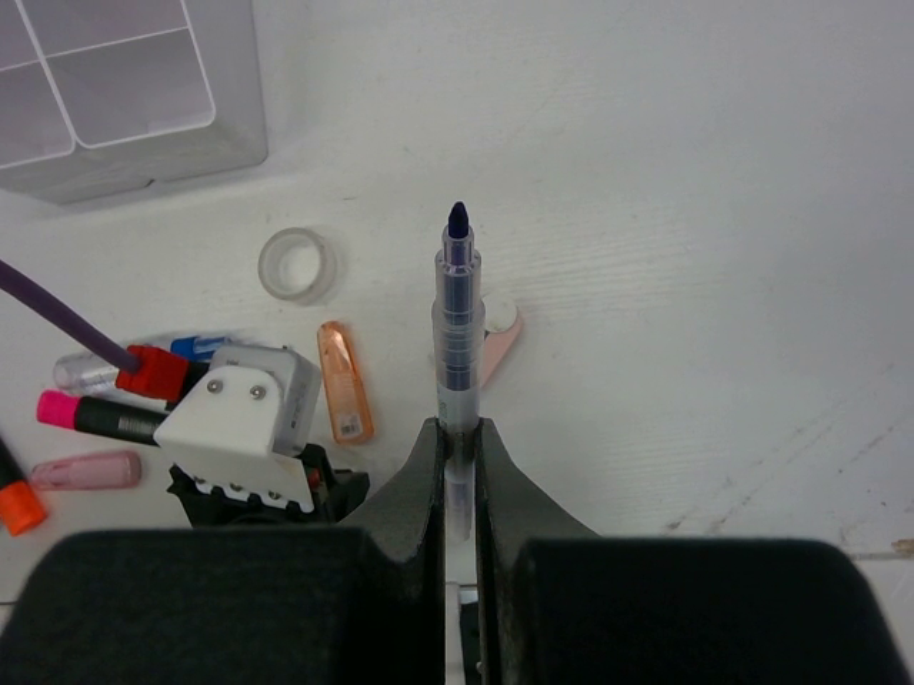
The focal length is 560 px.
The vector from the pink eraser at pixel (86, 473) to the pink-ended highlighter at pixel (86, 414) has a length of 1.7 inches.
In reality, the pink eraser is 1.0 inches wide.
The pink eraser is at a depth of 16.0 inches.
